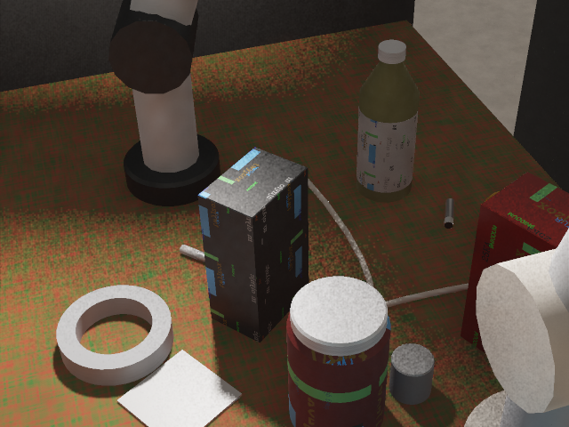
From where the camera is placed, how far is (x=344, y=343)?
69.1cm

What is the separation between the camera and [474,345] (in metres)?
0.867

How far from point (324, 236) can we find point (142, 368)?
0.889 ft

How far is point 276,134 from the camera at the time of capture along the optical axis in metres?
1.157

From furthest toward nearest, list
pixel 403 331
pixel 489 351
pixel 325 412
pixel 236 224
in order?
1. pixel 403 331
2. pixel 236 224
3. pixel 325 412
4. pixel 489 351

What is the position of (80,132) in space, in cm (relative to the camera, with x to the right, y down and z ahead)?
(-27.3, -10.8, 117.1)

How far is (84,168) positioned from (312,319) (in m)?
0.506

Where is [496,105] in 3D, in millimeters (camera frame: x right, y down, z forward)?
(583, -297, 2409)

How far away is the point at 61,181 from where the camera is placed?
3.575 ft

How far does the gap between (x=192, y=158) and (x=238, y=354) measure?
281 millimetres

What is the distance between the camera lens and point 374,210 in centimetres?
103.3

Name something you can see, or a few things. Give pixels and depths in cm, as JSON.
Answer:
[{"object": "battery", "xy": [192, 253], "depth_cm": 96.9}]

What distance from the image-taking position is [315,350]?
0.702 metres

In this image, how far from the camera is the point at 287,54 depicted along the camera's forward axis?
4.326ft

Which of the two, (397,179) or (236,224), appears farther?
(397,179)

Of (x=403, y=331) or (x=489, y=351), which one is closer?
(x=489, y=351)

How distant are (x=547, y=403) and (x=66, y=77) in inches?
35.67

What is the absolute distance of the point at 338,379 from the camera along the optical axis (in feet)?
2.333
